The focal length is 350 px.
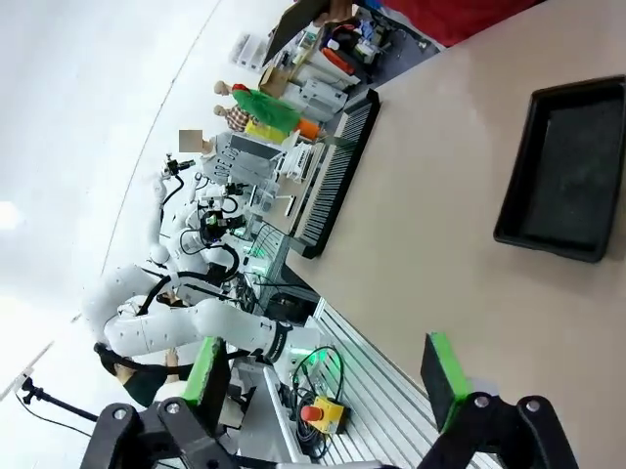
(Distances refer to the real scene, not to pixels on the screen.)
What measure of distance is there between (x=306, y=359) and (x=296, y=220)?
42.73 inches

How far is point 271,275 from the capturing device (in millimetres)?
2122

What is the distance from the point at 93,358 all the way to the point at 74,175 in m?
2.898

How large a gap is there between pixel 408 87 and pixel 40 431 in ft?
11.091

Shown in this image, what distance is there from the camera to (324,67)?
4.653 m

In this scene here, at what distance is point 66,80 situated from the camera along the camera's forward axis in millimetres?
4134

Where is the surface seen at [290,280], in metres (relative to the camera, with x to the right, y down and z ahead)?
(-0.148, 0.237, 2.164)

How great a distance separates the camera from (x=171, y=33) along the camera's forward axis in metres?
4.560

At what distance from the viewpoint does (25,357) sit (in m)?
2.698

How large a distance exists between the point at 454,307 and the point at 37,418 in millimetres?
3368

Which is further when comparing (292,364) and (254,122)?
(254,122)

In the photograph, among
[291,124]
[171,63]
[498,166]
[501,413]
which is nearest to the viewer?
[501,413]

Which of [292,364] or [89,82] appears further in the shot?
[89,82]

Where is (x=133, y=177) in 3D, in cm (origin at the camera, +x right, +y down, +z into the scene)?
(-283.6, -102.0, 495.0)

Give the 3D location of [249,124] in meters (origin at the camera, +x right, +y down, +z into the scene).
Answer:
(-0.971, -1.763, 5.005)

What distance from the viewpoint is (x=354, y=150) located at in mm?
886

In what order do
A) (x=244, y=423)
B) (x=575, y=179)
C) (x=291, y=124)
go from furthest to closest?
(x=291, y=124) → (x=244, y=423) → (x=575, y=179)

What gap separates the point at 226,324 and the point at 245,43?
537.8 cm

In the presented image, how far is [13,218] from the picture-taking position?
419.2cm

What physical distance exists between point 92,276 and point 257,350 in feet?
17.444

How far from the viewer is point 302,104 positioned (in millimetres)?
5249

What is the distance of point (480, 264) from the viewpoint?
1.271 ft
